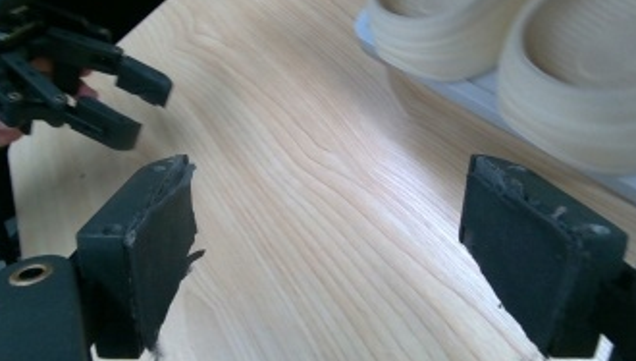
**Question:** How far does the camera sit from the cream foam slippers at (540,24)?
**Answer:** The depth is 7.7 inches.

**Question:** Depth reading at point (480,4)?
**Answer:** It's 8.1 inches away.

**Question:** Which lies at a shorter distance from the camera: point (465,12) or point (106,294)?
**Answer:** Closer: point (106,294)

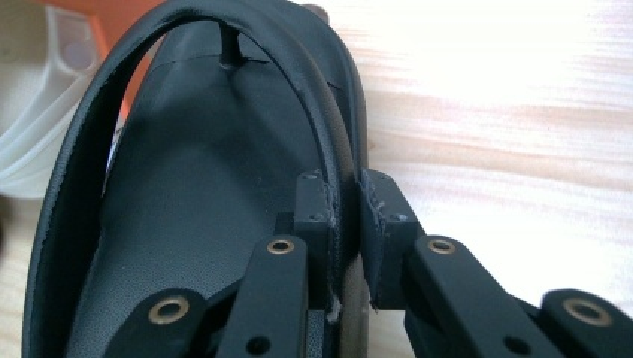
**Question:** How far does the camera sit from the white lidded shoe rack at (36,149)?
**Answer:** The depth is 7.8 inches.

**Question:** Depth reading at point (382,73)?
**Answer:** It's 8.8 inches away.

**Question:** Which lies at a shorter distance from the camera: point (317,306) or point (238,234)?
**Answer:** Closer: point (317,306)

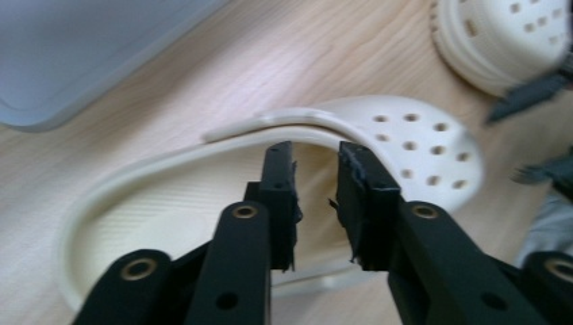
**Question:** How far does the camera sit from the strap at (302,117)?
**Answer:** The depth is 5.6 inches.

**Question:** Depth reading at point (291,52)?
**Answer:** It's 9.6 inches away.

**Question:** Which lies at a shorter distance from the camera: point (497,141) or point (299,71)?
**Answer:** Closer: point (299,71)

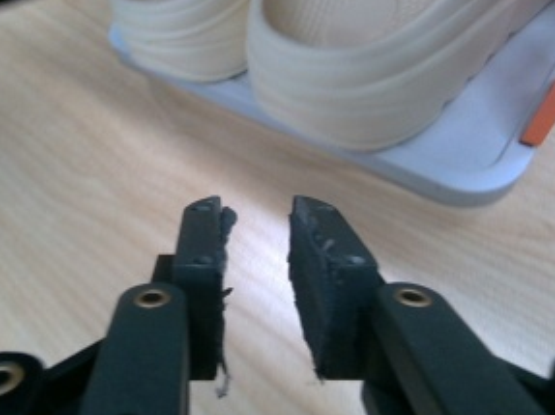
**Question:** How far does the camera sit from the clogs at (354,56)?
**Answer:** The depth is 5.7 inches.

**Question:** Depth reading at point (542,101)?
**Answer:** It's 7.3 inches away.

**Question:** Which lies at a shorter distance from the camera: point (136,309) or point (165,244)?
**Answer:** Closer: point (136,309)

